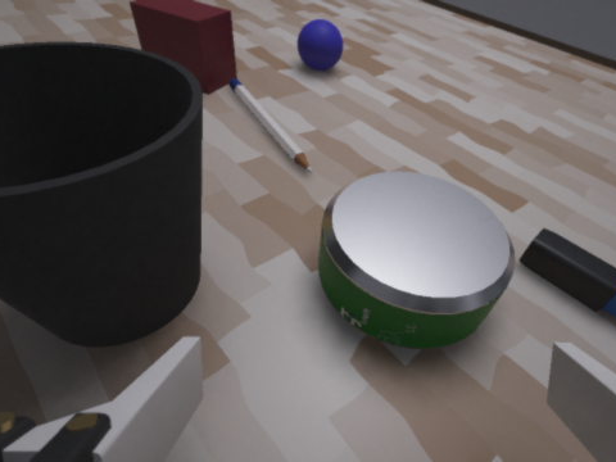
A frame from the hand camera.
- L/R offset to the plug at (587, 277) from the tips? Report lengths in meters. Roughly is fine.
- Right 0.11 meters.
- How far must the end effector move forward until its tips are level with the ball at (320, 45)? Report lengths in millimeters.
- 246 millimeters.
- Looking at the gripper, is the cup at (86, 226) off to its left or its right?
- Left.
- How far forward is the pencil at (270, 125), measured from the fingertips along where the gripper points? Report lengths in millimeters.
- 168 millimeters.
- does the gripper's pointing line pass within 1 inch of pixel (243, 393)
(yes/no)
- No.
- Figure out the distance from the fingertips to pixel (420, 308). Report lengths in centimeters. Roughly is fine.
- 3 centimeters.
